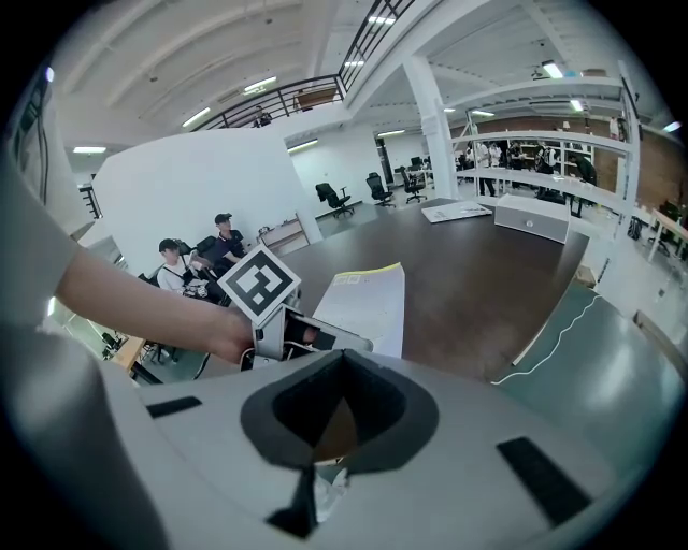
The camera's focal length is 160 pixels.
the spot at pixel (296, 318) depth (centimeters): 17.0
the spot at pixel (305, 378) or the spot at pixel (338, 273) nearer camera: spot at pixel (305, 378)
the spot at pixel (418, 322) z-depth (centimeters): 26.9
sensor-to-spot at pixel (329, 213) distance (centimeters): 500.7
